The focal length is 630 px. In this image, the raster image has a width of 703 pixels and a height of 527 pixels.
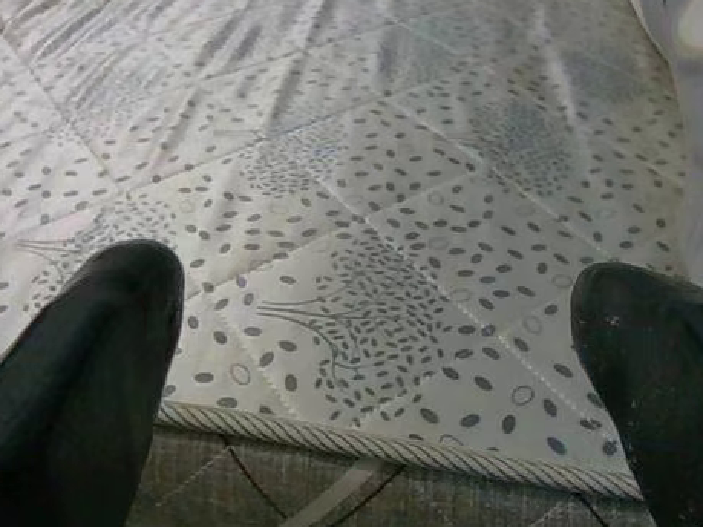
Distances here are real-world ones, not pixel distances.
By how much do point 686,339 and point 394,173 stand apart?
1.093 feet

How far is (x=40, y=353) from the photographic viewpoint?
2.64 inches

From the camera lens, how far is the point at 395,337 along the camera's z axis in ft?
1.007

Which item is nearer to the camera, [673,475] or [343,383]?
[673,475]

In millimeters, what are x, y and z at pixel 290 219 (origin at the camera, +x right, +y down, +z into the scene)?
(-36, -26, 367)

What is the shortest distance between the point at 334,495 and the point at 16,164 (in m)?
0.304

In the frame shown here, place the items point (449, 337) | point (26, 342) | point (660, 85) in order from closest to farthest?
point (26, 342) < point (449, 337) < point (660, 85)

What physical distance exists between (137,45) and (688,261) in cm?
46.1

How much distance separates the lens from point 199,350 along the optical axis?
0.300m

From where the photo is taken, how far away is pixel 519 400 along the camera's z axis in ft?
0.933

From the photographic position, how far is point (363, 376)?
0.292 metres

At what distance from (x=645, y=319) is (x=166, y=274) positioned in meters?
0.068

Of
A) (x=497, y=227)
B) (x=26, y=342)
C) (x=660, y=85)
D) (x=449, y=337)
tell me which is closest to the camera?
(x=26, y=342)

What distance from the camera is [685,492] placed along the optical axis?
0.074 meters

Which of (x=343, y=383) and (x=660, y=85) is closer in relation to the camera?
(x=343, y=383)

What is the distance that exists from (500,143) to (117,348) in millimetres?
390

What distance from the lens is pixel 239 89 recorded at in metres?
0.478

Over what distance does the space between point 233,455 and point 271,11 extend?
1.487 feet

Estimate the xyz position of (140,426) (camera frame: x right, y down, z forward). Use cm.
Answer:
(-2.9, 2.2, 8.5)

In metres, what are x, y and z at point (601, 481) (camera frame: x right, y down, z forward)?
(0.101, 0.088, 0.258)

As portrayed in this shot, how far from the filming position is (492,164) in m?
0.412

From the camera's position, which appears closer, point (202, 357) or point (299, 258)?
point (202, 357)

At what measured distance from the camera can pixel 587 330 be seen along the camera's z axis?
10.0cm
